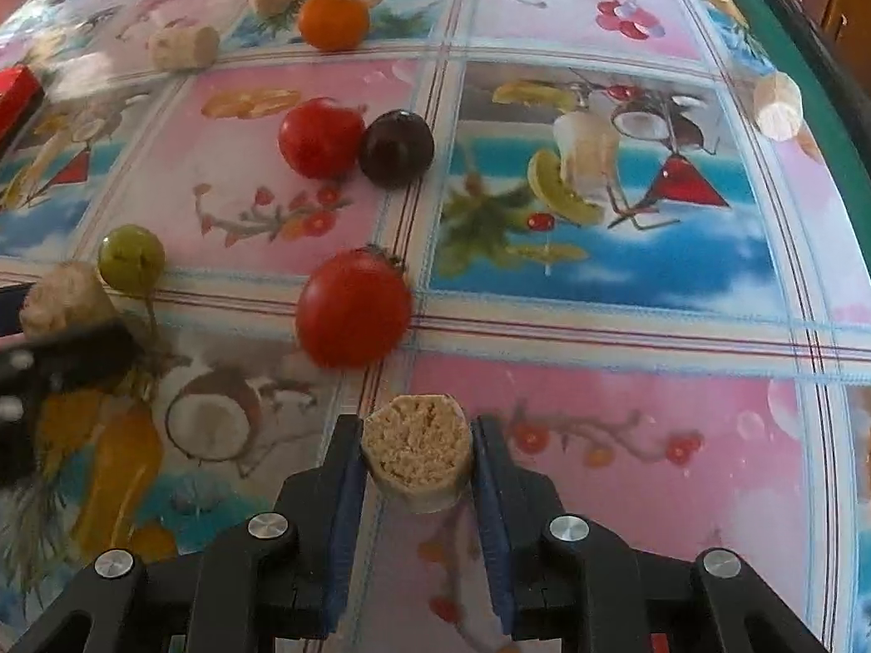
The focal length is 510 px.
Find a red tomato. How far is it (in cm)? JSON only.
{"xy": [353, 310], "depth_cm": 12.9}
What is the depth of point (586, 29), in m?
0.23
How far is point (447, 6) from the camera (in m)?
0.25
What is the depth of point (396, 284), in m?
0.13
